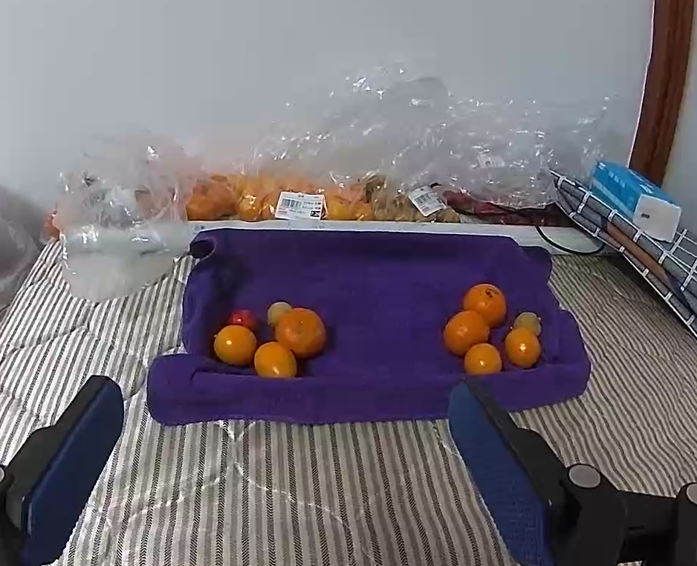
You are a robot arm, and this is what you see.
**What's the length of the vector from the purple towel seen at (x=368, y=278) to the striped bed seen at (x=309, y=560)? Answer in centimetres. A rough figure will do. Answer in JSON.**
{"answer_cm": 30}

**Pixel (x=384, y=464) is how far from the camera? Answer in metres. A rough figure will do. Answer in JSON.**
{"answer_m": 0.31}

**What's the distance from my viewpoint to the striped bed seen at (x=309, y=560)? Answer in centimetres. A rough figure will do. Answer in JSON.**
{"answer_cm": 24}

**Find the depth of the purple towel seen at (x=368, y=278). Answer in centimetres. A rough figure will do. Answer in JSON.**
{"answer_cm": 48}

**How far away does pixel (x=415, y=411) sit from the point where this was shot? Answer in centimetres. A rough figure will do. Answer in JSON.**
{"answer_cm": 34}

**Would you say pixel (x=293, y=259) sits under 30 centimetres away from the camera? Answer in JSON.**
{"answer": false}

